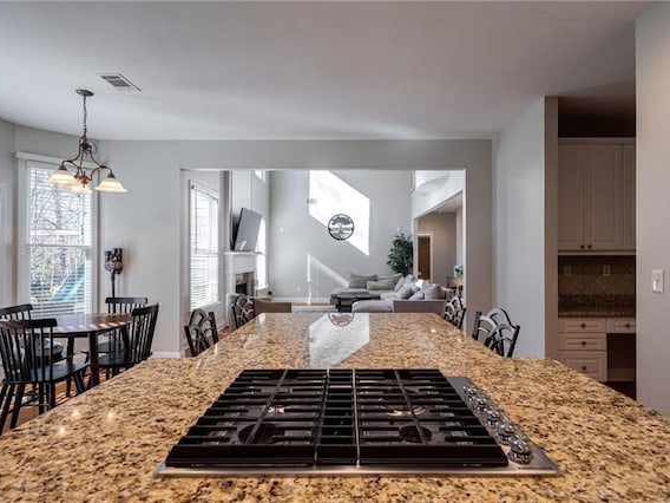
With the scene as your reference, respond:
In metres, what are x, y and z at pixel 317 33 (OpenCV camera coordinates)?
(-0.11, -1.36, 2.49)

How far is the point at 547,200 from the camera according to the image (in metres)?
3.36

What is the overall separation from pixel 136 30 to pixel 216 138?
8.16ft

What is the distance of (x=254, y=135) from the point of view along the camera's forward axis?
4769 mm

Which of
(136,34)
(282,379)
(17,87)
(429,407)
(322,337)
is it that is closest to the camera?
(429,407)

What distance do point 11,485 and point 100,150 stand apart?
17.3ft

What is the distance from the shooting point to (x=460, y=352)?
61.7 inches

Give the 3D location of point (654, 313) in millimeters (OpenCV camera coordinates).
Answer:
(1764, 343, 2121)

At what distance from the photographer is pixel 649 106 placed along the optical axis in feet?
7.11

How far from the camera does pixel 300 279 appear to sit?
1130 centimetres

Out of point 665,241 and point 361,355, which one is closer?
point 361,355

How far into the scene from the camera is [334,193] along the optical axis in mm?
11330

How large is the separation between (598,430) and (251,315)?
240 centimetres

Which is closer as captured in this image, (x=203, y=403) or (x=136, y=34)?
(x=203, y=403)

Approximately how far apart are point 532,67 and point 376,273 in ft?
28.0

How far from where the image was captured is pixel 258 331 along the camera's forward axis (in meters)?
2.11

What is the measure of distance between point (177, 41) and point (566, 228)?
11.5ft

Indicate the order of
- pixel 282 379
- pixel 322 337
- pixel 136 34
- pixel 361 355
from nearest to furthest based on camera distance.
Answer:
pixel 282 379, pixel 361 355, pixel 322 337, pixel 136 34

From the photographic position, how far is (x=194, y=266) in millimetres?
5982

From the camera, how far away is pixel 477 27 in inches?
93.9

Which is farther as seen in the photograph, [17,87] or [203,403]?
[17,87]

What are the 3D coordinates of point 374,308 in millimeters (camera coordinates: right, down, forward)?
(658, 946, 6522)

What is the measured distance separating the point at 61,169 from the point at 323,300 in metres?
8.37
